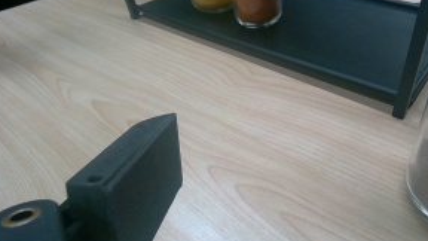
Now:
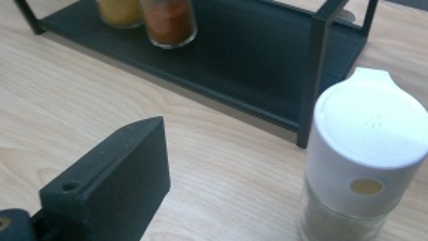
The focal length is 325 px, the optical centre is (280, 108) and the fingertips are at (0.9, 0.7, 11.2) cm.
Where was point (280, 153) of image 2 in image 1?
[374, 122]
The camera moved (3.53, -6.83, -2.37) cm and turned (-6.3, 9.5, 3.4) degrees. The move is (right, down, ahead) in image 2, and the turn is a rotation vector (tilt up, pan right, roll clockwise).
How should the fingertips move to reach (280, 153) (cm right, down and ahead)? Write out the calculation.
Match in image 1: (374, 122)
Lens distortion: small
Corrected for the turn = (374, 122) rotated by (6.3, -9.5, -3.4) degrees = (317, 82)
Disparity in y = 82 - 153 = -71 px
Pixels from centre = 82 - 108 = -26 px
Depth = (focal length * move down - pixels from centre * move ahead) / disparity = (325 * (-6.83) - (-26) * (-2.37)) / (-71) = (-2219.75 - 61.62) / (-71) = -2281.37 / (-71) = 32.1 cm
Right of the camera = (x - centre x) * depth / focal length = (280 - 280) * 32.1 / 325 = 0.0 cm
Down from the camera = (y - centre y) * depth / focal length = (153 - 108) * 32.1 / 325 = 4.4 cm
Offset = (right, down, depth) - fingertips = (0.0, 4.4, 32.1) - (0.9, 0.7, 11.2) = (-0.9, 3.7, 20.9) cm
Between the fingers? no
